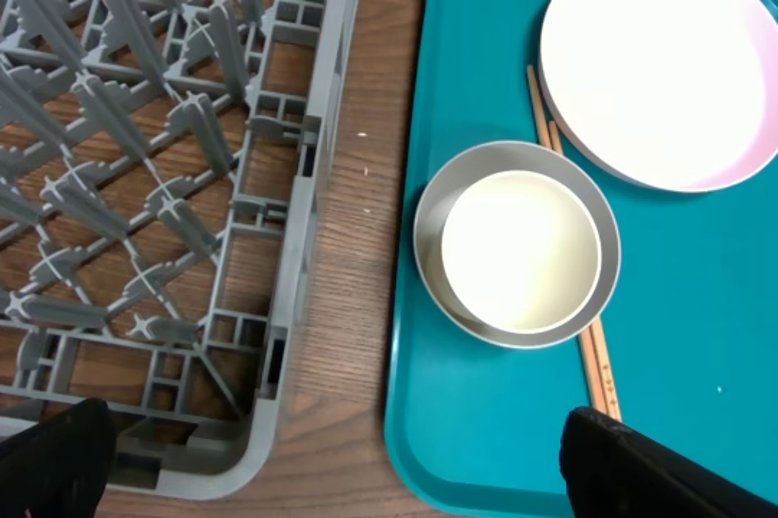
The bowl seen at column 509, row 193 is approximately 11.9 cm in width.
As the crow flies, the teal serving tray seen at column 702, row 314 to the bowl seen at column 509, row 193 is 20.1 cm.
